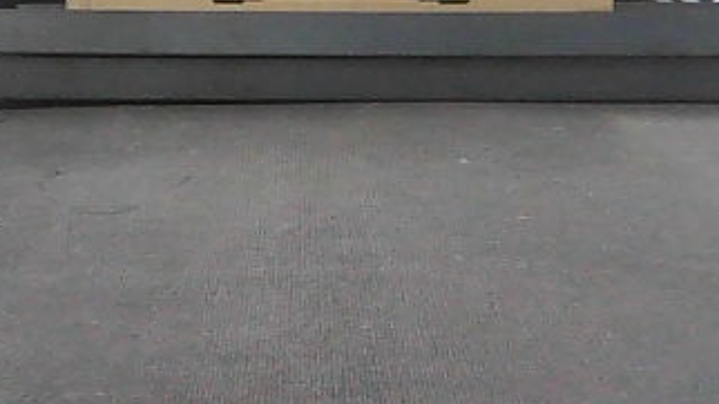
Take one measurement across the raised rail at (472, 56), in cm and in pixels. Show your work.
Actual size: about 7.3 cm
Edges: (472, 13), (472, 100)
Size in the image = 100 - 13 = 87 px
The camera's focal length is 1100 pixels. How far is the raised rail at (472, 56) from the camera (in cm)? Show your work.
Distance = focal length * actual size / size in the image = 1100 * 7.3 / 87 = 92.3 cm
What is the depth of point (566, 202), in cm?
68.1
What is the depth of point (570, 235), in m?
0.63
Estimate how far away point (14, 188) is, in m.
0.73
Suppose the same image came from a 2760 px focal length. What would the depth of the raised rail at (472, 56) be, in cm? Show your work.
Distance = focal length * actual size / size in the image = 2760 * 7.3 / 87 = 231.6 cm
